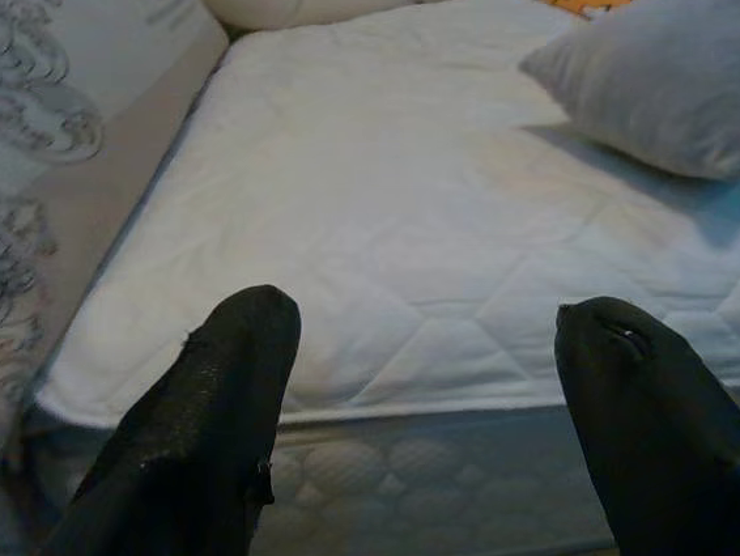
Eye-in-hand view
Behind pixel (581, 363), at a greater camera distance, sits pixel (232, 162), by 57.4 cm.
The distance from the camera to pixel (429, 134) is 63.8 cm.
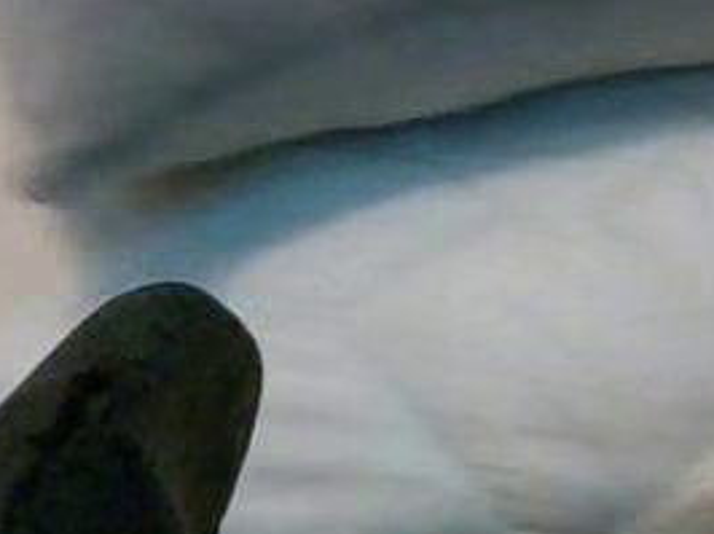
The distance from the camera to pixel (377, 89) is 34.9 cm.
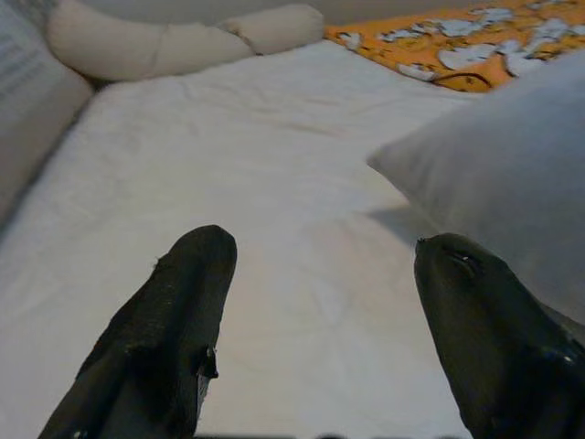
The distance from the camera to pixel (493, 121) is 28.9 cm.
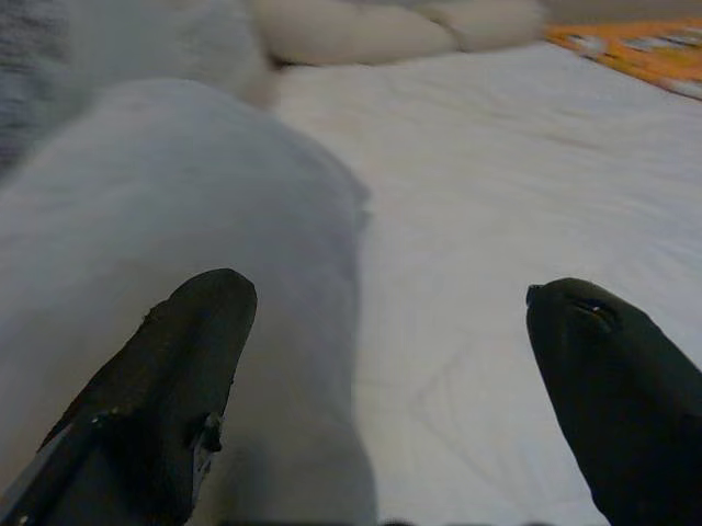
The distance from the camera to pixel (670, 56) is 83.5 cm.
